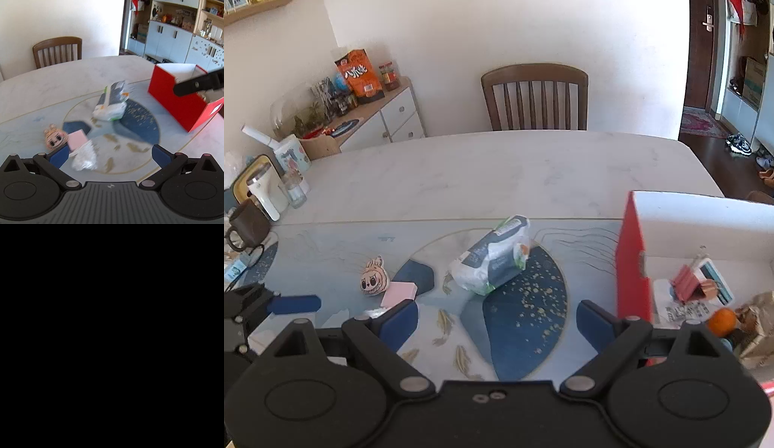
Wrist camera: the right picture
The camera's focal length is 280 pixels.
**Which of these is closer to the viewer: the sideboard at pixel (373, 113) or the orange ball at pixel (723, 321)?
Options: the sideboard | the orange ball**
the orange ball

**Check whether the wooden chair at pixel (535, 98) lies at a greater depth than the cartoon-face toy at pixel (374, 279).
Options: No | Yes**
Yes

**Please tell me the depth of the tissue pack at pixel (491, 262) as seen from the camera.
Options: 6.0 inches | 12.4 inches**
12.4 inches

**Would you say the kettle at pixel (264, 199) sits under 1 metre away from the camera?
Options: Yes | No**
Yes

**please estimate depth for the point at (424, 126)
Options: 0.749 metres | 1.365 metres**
1.365 metres

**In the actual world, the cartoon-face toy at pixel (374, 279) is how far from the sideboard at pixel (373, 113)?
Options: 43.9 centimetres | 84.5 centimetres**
84.5 centimetres

